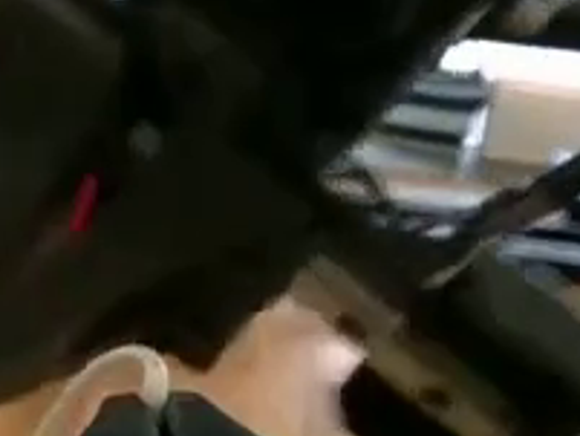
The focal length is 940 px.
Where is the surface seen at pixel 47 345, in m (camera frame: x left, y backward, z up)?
(0.041, -0.154, -0.021)

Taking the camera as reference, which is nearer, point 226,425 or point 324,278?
point 226,425

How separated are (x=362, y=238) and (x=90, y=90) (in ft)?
0.187

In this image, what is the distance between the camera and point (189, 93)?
18.0 cm

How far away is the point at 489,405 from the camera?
0.594ft

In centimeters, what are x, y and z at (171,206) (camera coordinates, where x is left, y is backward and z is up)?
(2.1, -16.3, 0.2)

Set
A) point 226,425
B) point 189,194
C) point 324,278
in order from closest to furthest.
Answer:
1. point 226,425
2. point 189,194
3. point 324,278

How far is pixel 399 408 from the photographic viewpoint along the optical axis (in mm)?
201

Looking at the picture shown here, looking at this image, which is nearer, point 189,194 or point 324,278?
point 189,194

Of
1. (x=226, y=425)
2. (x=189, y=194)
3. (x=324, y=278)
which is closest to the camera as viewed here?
(x=226, y=425)

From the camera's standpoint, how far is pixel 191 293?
179mm

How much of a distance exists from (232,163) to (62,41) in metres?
0.038

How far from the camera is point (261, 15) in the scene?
18.3 cm

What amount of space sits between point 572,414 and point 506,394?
0.012 m

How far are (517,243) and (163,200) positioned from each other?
619mm

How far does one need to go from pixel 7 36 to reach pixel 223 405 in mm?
377

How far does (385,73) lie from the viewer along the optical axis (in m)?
0.184

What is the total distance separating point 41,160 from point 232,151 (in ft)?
0.109

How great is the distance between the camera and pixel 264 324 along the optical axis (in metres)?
0.608

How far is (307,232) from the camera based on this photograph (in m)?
0.181

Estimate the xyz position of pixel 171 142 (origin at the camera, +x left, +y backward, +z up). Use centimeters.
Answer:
(2.1, -16.5, 1.3)

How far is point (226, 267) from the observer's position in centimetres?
17.2
